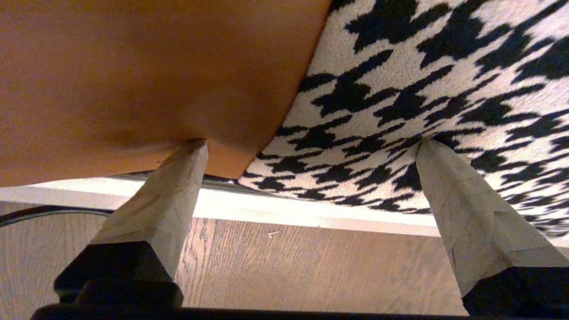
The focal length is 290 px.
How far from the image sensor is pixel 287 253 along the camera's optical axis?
34.3 cm

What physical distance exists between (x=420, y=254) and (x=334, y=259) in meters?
0.141

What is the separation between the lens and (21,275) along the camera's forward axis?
0.263m

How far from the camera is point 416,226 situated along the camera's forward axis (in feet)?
0.922

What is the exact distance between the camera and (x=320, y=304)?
1.295 ft

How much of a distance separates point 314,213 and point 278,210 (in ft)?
0.108

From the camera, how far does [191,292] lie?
324mm

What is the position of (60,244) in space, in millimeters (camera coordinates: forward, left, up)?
(261, 204, -73)

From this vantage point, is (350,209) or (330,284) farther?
(330,284)

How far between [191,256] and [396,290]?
0.308 m

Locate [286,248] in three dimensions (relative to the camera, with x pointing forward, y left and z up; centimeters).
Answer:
(33.9, -0.2, -9.9)

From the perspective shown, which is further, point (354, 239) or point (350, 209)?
point (354, 239)

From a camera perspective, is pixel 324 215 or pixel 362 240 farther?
pixel 362 240

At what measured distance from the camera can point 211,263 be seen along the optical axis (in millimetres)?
318

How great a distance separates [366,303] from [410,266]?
84 millimetres

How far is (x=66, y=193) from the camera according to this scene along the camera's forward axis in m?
0.182

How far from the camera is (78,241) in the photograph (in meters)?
0.265
